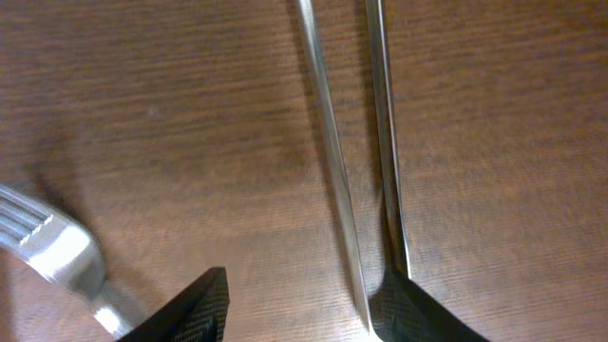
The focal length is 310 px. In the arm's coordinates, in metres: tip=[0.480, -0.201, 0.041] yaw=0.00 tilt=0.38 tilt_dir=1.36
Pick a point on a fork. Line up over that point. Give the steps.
Fork: pixel (45, 237)
Going straight down, the gripper lands at: (292, 239)
Offset right in the image ≈ -0.109 m
Offset up in the image ≈ 0.002 m
Image right, in the arm's axes = (cos(yaw), sin(yaw)) = (cos(0.00), sin(0.00)) = (1.000, 0.000)
Image up, in the arm's axes = (-sin(yaw), cos(yaw)) = (0.000, 1.000)
Move = offset right × image right + offset up × image up = -0.109 × (1.000, 0.000) + 0.002 × (0.000, 1.000) = (-0.109, 0.002) m
Target = tip + move = (0.480, -0.201) + (-0.109, 0.002) = (0.371, -0.199) m
Length of the move = √((-0.109)² + 0.002²) = 0.109 m
Lined up to begin with (within 0.02 m)? 0.109 ≥ 0.02, so no
